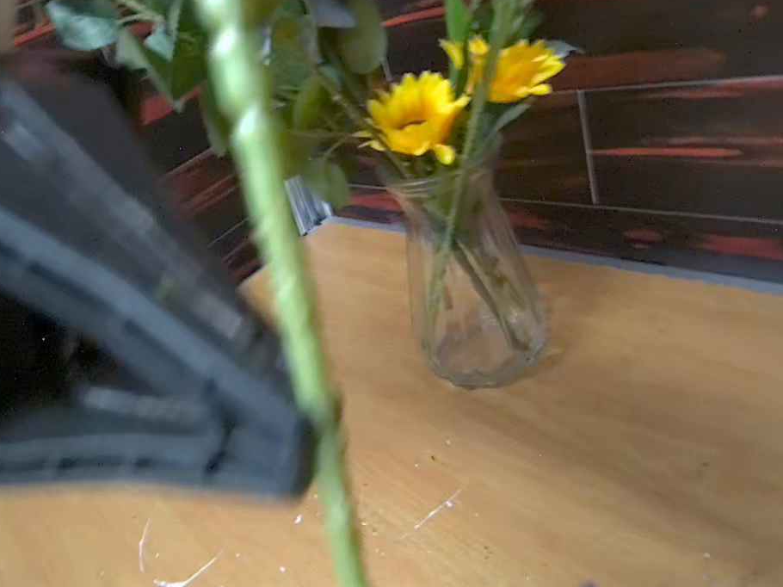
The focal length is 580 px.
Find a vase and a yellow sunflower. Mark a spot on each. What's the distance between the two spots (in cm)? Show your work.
Vase: pixel (475, 299), depth ≈ 44.4 cm
Yellow sunflower: pixel (417, 108), depth ≈ 39.5 cm
Gap across the image ≈ 13.2 cm
Depth gap = 44.4 - 39.5 = 4.9 cm
Distance = √(gap across the image² + depth gap²) = √(13.2² + 4.9²) = 14.1 cm
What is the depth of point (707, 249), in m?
0.504
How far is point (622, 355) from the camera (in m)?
0.459
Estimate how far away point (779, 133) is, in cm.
42.8
